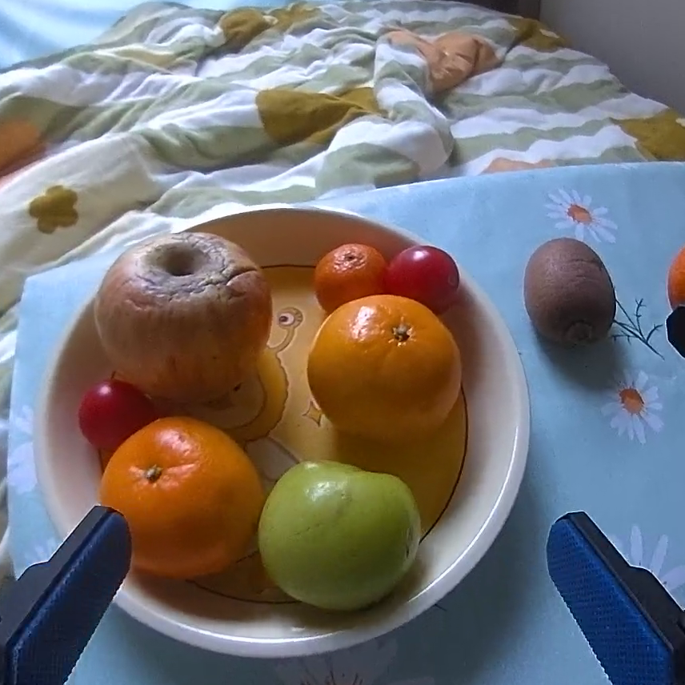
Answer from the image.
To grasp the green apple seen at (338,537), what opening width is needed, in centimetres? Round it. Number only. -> 5
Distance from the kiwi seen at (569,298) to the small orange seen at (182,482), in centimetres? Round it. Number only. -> 18
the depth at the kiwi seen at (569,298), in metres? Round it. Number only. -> 0.21
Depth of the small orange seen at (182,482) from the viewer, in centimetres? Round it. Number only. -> 14
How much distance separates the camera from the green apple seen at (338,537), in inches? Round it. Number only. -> 5
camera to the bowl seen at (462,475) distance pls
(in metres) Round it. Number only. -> 0.19
